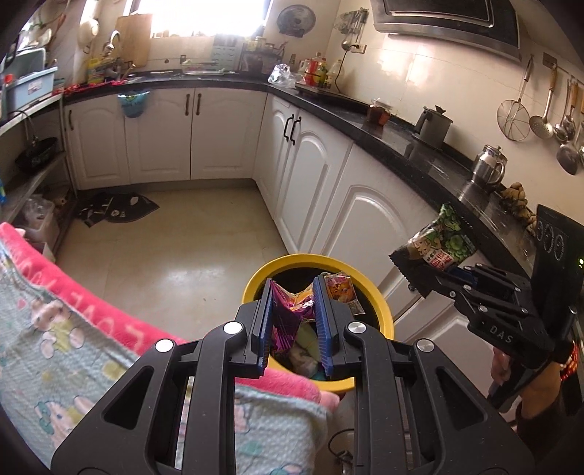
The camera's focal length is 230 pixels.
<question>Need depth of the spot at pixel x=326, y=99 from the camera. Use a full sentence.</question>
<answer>The spot at pixel x=326, y=99 sits 78.7 cm from the camera.</answer>
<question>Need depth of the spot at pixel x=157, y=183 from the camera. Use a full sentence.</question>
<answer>The spot at pixel x=157, y=183 sits 122.6 cm from the camera.</answer>
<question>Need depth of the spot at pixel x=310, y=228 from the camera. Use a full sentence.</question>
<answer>The spot at pixel x=310, y=228 sits 81.3 cm from the camera.</answer>
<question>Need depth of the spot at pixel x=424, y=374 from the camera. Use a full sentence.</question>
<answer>The spot at pixel x=424, y=374 sits 5.0 cm from the camera.</answer>
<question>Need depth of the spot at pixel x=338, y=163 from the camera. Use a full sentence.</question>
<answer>The spot at pixel x=338, y=163 sits 62.6 cm from the camera.</answer>
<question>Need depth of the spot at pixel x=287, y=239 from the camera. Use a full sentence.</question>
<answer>The spot at pixel x=287, y=239 sits 102.1 cm from the camera.</answer>
